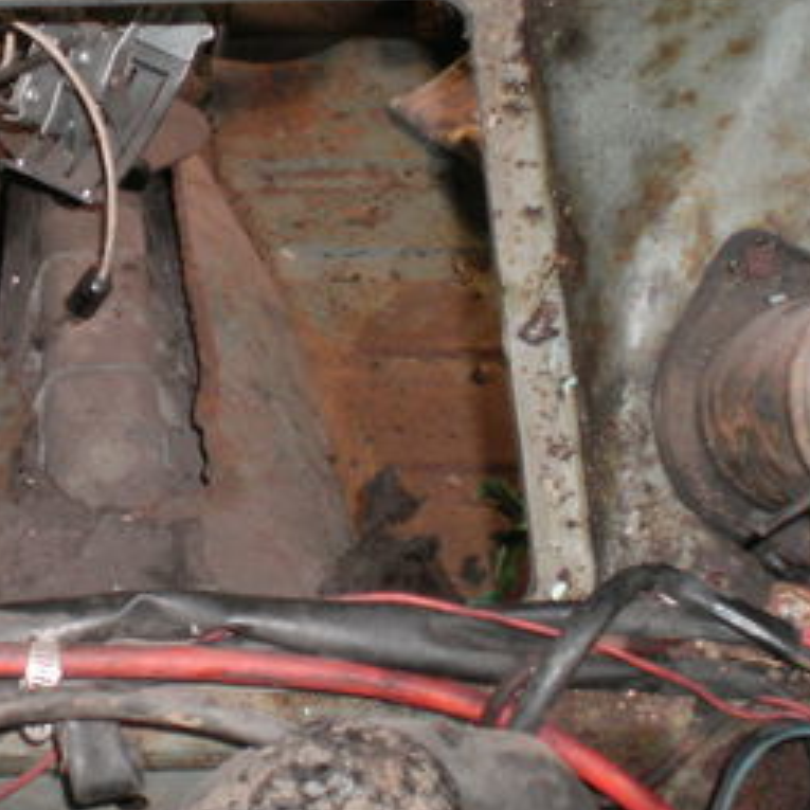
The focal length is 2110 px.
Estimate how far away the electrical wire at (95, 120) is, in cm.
79.0
